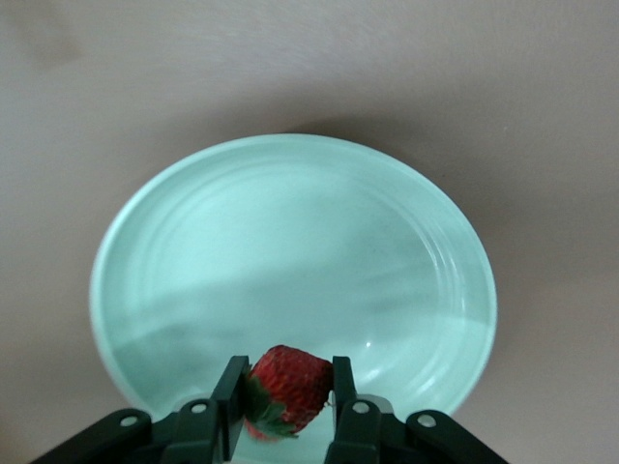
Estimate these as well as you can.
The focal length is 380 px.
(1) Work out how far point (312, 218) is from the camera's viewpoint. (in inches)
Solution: about 7.3 in
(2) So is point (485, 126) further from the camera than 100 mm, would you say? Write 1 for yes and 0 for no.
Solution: 1
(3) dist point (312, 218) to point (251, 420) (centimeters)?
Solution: about 9.3 cm
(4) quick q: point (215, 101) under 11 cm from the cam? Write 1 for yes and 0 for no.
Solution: 0
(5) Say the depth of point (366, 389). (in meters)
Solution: about 0.224 m
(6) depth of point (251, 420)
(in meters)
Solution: about 0.141 m
